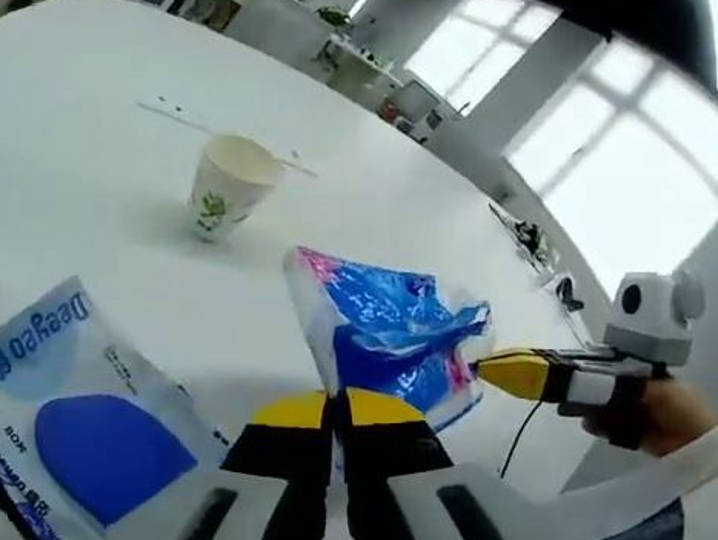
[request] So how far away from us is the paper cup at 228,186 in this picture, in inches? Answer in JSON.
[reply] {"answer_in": 9}
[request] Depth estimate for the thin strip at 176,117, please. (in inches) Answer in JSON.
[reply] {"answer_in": 13}
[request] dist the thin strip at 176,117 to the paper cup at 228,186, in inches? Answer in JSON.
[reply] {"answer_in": 9}
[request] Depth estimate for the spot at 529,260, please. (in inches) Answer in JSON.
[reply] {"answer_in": 47}
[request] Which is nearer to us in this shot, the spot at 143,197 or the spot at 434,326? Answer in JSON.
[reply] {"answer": "spot at 434,326"}
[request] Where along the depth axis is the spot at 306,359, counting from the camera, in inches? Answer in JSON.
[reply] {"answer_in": 10}
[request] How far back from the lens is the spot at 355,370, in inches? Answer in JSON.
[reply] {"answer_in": 5}
